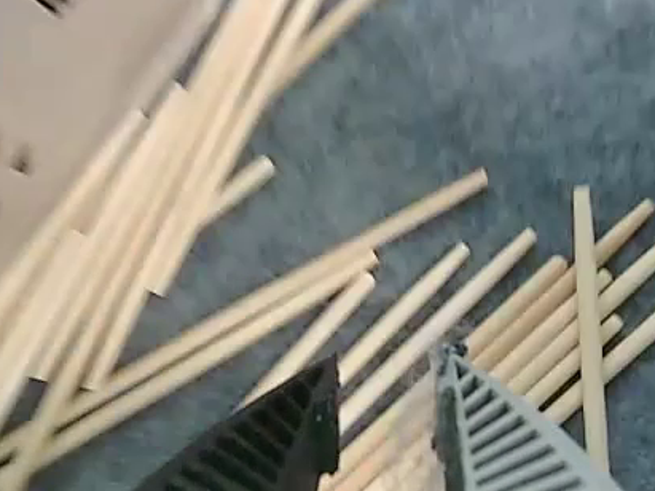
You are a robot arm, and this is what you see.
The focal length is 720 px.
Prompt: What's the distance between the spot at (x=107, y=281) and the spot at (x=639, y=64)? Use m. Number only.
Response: 0.167

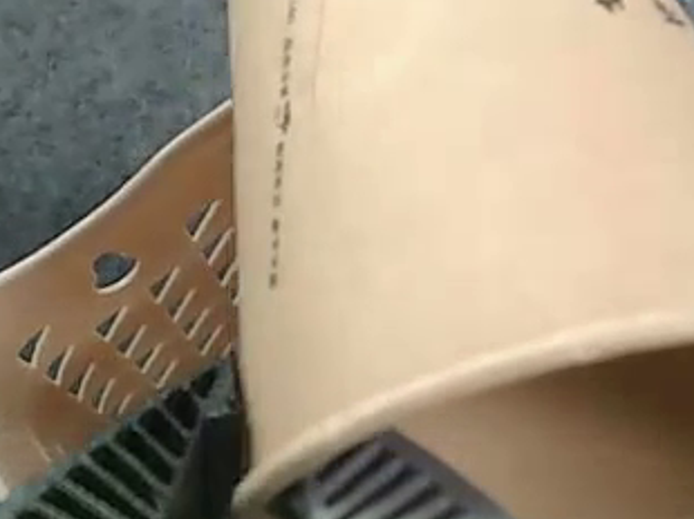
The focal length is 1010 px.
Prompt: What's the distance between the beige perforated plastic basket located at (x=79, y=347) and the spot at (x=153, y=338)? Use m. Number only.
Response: 0.027

